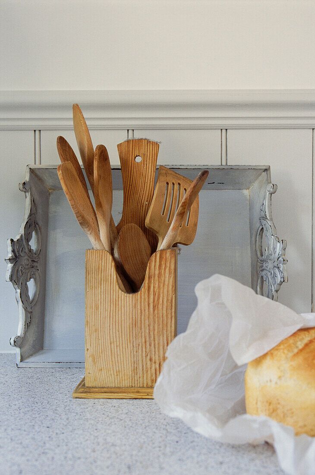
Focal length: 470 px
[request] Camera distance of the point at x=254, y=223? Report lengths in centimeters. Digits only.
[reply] 73.4
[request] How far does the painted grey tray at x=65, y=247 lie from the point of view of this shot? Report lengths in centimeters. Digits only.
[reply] 75.1
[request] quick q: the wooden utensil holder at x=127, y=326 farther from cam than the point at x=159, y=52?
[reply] no
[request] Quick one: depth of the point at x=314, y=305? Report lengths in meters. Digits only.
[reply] 0.757
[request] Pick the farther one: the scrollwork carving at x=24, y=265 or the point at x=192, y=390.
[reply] scrollwork carving at x=24, y=265
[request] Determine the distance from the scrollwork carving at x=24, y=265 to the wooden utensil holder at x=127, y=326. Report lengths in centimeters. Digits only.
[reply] 22.1
